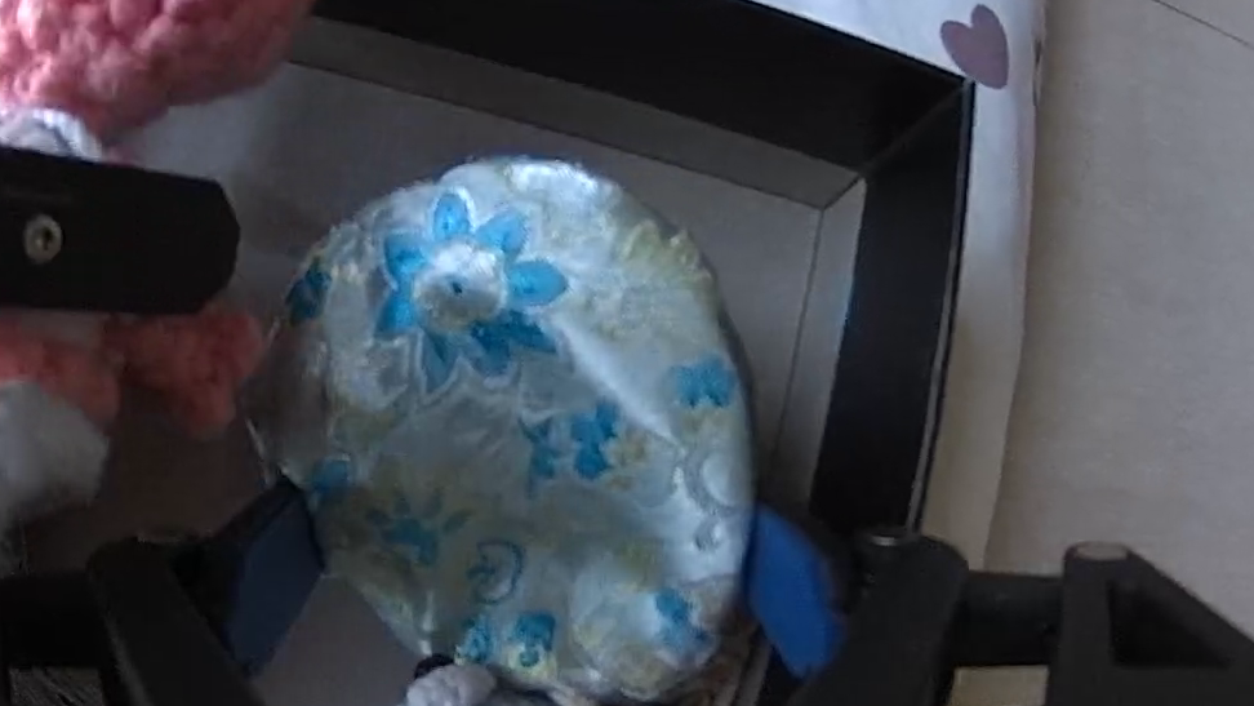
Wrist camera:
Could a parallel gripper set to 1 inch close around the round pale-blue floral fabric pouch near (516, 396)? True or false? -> False
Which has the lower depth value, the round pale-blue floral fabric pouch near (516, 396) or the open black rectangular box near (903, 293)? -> The round pale-blue floral fabric pouch
